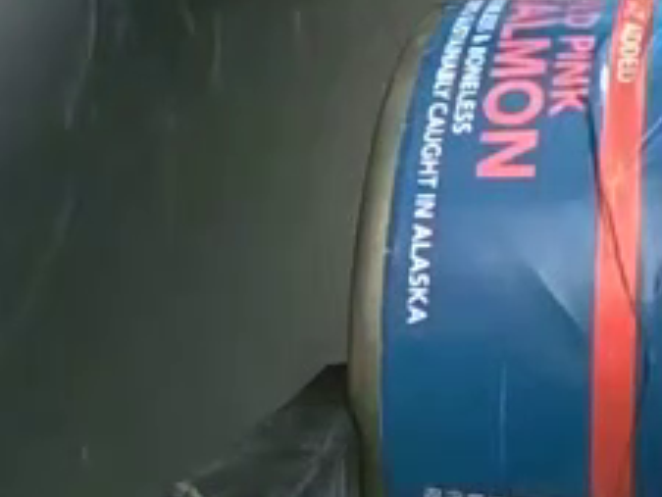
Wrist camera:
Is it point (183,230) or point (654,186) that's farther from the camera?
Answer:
Point (183,230)
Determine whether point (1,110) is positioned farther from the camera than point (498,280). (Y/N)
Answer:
Y
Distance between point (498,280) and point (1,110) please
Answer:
23.3 cm
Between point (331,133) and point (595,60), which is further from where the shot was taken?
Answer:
Point (331,133)
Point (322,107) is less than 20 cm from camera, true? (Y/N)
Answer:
N
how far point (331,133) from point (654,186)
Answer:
29.1 cm
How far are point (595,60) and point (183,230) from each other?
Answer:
22.8 cm
